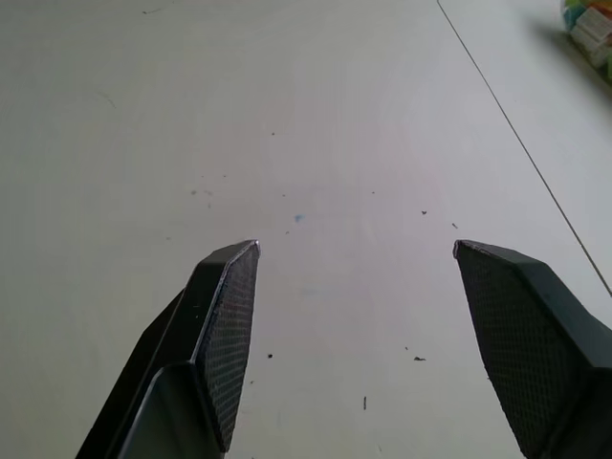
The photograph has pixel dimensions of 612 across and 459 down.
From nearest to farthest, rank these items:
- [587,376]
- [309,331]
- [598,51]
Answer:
1. [587,376]
2. [309,331]
3. [598,51]

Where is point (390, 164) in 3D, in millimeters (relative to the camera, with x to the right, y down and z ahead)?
(57, -40, 239)

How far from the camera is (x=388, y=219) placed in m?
0.218

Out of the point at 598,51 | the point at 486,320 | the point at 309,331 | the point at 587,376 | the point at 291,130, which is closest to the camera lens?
the point at 587,376

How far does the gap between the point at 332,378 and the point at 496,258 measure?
10.5 centimetres

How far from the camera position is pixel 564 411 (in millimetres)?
60

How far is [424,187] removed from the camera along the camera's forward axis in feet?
0.780

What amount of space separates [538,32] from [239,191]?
0.391 meters

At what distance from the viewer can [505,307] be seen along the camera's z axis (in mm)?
76

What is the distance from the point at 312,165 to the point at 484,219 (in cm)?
11.6

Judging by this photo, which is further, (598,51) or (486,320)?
(598,51)

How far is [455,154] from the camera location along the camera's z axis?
262 millimetres

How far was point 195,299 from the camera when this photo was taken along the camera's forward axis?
0.069 metres

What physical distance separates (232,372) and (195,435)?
14 millimetres

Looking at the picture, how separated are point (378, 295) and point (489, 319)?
108mm

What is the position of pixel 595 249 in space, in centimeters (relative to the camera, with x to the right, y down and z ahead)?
(20.5, 1.4, 25.8)

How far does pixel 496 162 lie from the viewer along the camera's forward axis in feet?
0.890

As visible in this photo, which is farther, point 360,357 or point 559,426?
point 360,357

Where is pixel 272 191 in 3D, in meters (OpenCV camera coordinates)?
(-0.016, -0.021, 0.212)

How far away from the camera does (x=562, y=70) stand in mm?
375

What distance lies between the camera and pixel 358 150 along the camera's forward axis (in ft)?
0.782

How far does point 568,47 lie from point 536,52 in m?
0.061

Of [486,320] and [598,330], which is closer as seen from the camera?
[598,330]
